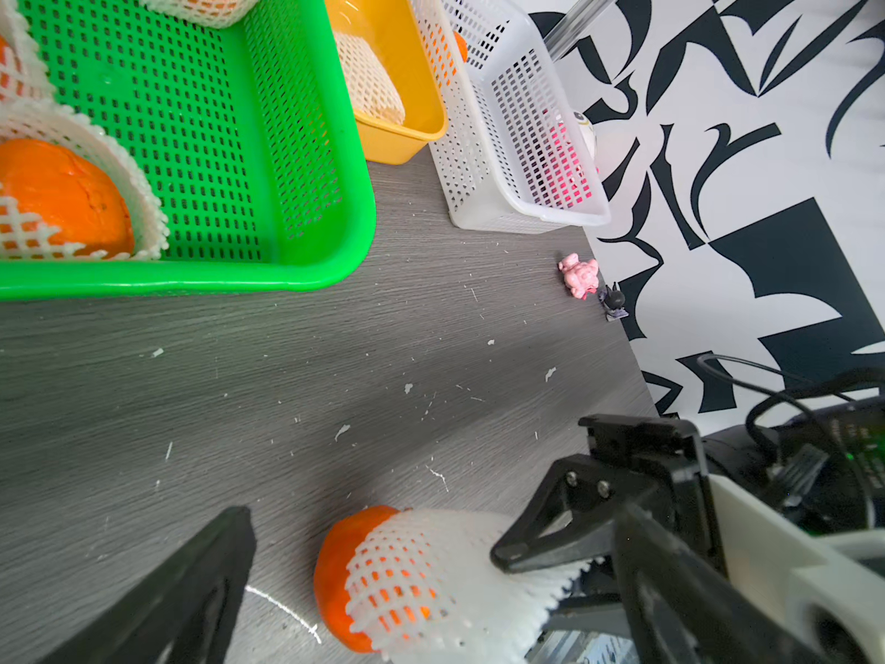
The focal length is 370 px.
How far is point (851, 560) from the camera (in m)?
0.114
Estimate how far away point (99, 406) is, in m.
0.207
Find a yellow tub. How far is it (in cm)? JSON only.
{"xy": [381, 21], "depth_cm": 45.8}
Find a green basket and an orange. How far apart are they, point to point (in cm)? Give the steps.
Green basket: pixel (227, 107), depth ≈ 31.1 cm
Orange: pixel (57, 185), depth ≈ 16.7 cm
Difference across the image ≈ 11.1 cm
Depth difference = 31.1 - 16.7 = 14.4 cm
Straight-line distance = √(difference across the image² + depth difference²) = √(11.1² + 14.4²) = 18.2 cm
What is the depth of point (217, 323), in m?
0.258
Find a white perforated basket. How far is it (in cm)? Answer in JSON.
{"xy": [514, 164], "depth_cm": 60.8}
